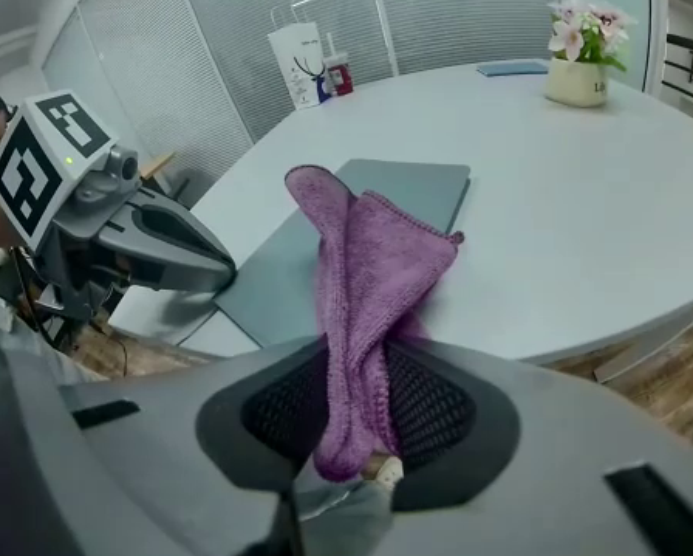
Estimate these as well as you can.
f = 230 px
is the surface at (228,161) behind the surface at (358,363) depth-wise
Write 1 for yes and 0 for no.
1
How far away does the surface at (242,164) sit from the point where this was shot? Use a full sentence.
The surface at (242,164) appears at a camera distance of 438 mm.
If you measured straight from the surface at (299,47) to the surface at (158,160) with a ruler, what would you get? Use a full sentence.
Measured in 3D, the distance from the surface at (299,47) to the surface at (158,160) is 1684 mm.
